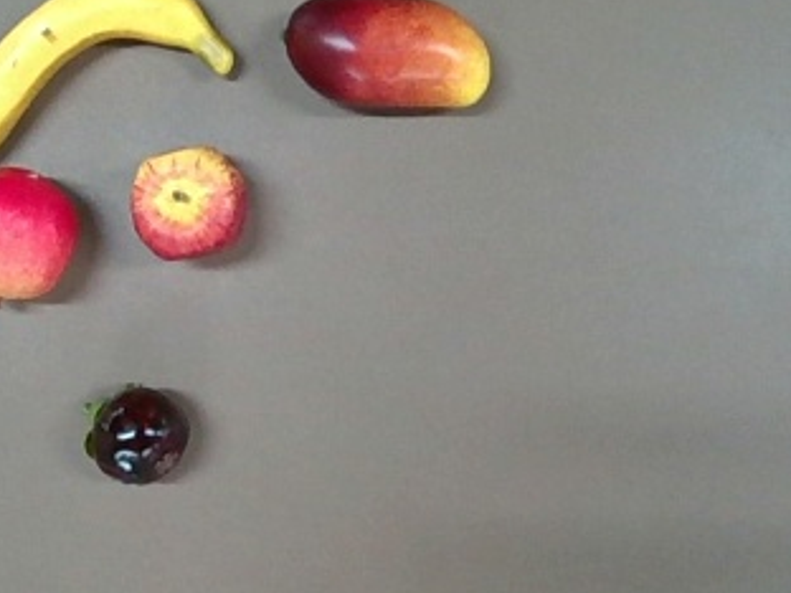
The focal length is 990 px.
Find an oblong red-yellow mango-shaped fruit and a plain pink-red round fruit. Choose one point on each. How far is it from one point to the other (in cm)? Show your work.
Oblong red-yellow mango-shaped fruit: pixel (368, 49), depth ≈ 55.8 cm
Plain pink-red round fruit: pixel (13, 231), depth ≈ 56.9 cm
Gap in the image plane ≈ 22.9 cm
Depth gap = 56.9 - 55.8 = 1.1 cm
Total distance = √(gap in the image plane² + depth gap²) = √(22.9² + 1.1²) = 22.9 cm
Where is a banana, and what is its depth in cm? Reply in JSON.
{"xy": [138, 6], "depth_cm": 58.0}
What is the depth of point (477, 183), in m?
0.62
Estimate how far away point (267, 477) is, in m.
0.64
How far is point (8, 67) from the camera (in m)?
0.58
